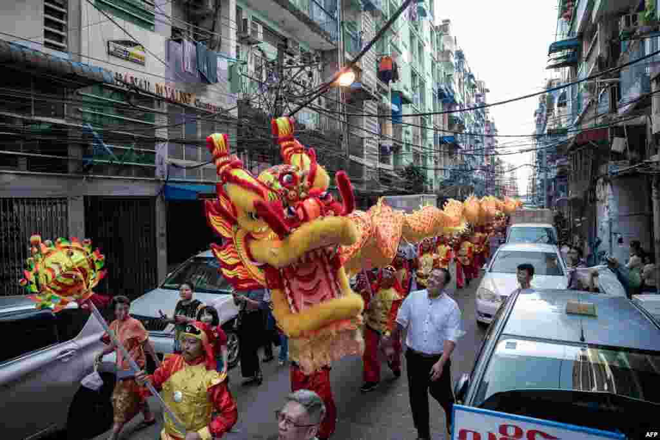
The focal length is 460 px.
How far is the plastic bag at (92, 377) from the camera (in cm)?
406.6
